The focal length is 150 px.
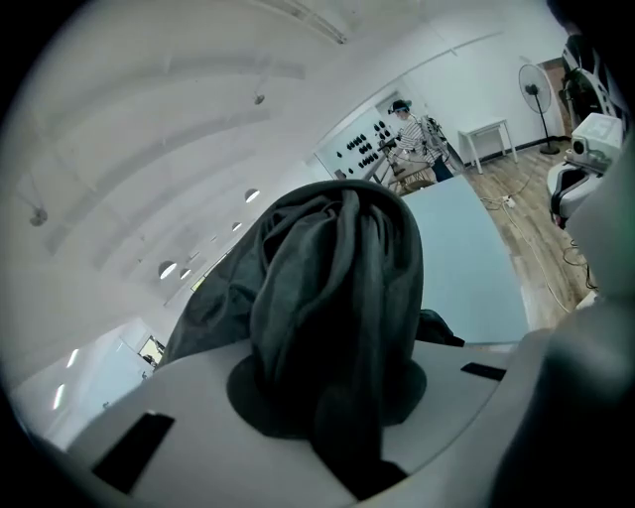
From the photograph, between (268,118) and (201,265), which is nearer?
(268,118)

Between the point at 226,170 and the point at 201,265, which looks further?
the point at 201,265

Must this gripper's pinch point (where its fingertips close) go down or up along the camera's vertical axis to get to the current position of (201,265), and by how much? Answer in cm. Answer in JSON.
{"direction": "down", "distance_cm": 53.4}

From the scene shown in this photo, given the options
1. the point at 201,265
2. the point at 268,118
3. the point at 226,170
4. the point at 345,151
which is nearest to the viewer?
the point at 268,118

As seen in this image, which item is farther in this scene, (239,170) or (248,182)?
(248,182)

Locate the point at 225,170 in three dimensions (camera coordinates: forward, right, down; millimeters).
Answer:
(3727, -2778, -2458)

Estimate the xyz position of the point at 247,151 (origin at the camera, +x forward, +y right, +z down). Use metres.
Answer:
(3.768, -2.146, -3.052)

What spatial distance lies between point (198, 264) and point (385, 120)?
8.721 meters

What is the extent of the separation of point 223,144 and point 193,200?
1911mm

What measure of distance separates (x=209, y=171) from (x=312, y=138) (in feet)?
9.837

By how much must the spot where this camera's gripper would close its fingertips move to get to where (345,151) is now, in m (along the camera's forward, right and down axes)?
(4.585, 0.953, -3.649)

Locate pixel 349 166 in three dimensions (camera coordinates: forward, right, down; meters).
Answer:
(5.012, 1.141, -3.172)

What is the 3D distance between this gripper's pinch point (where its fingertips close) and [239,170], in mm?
5563

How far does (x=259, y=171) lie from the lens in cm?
494.9

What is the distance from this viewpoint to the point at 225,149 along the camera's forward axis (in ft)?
10.090

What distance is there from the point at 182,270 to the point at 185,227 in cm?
181.1

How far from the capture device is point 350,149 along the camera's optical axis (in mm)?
4557

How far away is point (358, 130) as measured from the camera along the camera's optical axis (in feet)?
13.096

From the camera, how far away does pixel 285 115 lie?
3.262 metres

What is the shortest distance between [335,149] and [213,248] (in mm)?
6402

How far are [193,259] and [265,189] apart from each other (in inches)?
162.47

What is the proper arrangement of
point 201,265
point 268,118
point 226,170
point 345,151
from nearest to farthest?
point 268,118 → point 226,170 → point 345,151 → point 201,265

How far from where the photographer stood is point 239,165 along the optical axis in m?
4.034

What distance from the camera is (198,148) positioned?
2.363 meters

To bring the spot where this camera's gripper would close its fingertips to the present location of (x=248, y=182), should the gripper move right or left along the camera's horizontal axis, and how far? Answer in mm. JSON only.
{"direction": "left", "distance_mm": 2651}

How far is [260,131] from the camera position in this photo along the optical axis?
135.08 inches

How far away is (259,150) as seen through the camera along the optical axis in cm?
412.6
